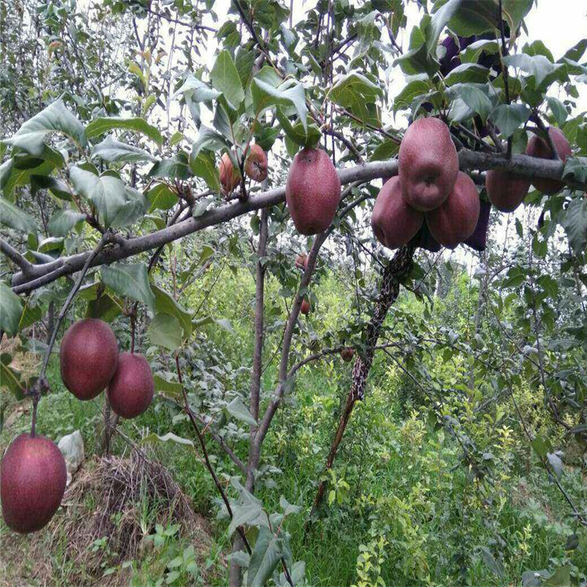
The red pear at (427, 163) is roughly 0.061 m across.
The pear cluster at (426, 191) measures 0.105 m across.
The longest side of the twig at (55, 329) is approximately 0.202 m.
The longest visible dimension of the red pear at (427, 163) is 0.096 m.
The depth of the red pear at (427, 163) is 0.707 m.
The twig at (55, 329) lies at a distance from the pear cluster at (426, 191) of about 0.393 m.
